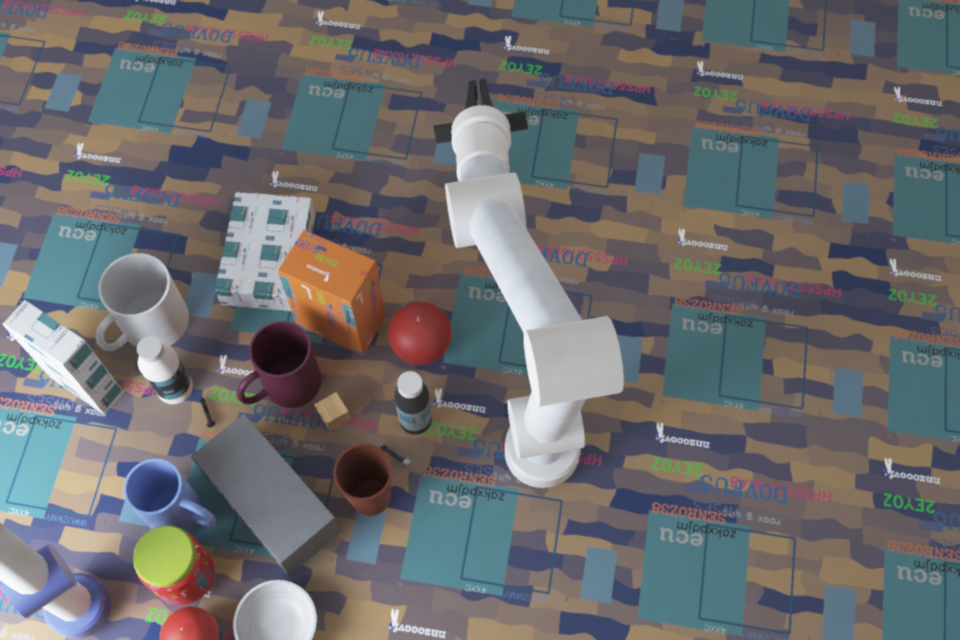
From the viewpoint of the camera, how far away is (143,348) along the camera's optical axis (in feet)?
4.751

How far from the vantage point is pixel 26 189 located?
1.698 metres

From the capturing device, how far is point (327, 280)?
1.452m

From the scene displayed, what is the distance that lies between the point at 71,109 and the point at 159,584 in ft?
2.540

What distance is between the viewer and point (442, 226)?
5.470 ft

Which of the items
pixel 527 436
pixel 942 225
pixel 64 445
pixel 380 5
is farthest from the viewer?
pixel 380 5

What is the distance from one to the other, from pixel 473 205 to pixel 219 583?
572mm

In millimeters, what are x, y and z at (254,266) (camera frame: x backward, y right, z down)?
(-1591, -304, -72)

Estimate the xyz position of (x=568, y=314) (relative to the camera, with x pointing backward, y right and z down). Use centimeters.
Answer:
(-112.7, 8.4, -0.5)

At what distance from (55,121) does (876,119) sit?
121.0 centimetres

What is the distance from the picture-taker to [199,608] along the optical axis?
140.1cm

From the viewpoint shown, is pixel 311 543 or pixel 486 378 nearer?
pixel 311 543

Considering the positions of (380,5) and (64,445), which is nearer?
(64,445)

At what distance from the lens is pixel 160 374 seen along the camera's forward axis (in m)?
1.472

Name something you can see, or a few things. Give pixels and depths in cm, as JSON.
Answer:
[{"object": "box", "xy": [64, 356], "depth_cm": 140.2}]

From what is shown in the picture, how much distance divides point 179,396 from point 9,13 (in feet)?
2.384

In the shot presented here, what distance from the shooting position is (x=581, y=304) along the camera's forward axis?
1.614 m

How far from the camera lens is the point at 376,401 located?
155.7cm
